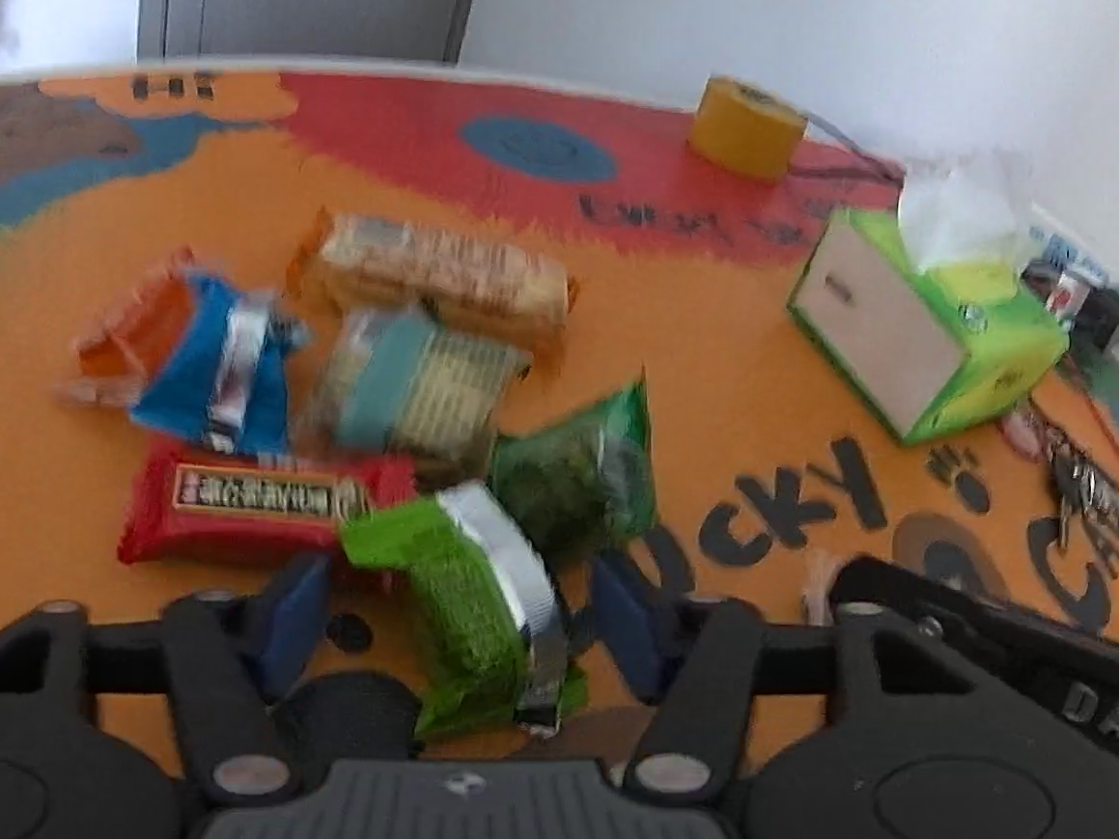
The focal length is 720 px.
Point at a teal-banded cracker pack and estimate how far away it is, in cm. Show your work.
Position in the image: (418, 391)
Endpoints: (327, 358), (489, 422)
Size in the image = √((489 - 327)² + (422 - 358)²) = 174 px
Real size ≈ 4.7 cm
Depth = focal length · real size / size in the image = 720 · 4.7 / 174 = 19.4 cm
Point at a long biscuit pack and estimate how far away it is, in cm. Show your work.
Position in the image: (437, 275)
Endpoints: (295, 254), (569, 307)
Size in the image = √((569 - 295)² + (307 - 254)²) = 279 px
Real size ≈ 9.5 cm
Depth = focal length · real size / size in the image = 720 · 9.5 / 279 = 24.5 cm
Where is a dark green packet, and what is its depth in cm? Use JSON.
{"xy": [582, 488], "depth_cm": 16.2}
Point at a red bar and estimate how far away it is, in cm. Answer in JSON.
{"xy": [268, 507], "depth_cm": 15.9}
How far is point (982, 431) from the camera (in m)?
0.29
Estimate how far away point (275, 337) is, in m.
0.19
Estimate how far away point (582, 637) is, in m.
0.17
